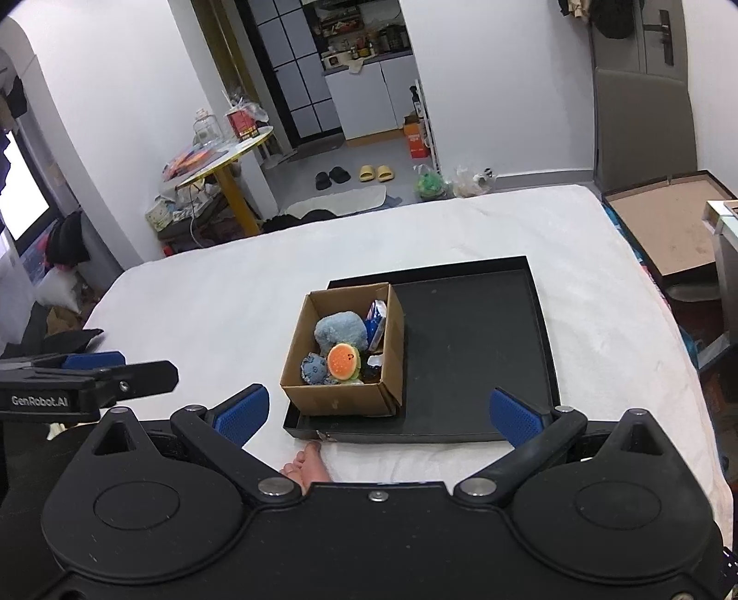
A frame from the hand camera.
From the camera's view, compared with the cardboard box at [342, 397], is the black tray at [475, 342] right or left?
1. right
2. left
1.

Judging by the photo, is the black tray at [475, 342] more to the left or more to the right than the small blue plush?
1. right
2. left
1.

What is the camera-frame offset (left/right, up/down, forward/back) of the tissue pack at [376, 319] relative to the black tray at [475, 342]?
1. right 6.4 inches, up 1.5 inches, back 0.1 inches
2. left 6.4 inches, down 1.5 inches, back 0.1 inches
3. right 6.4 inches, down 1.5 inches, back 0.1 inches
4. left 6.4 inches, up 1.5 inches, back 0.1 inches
4.

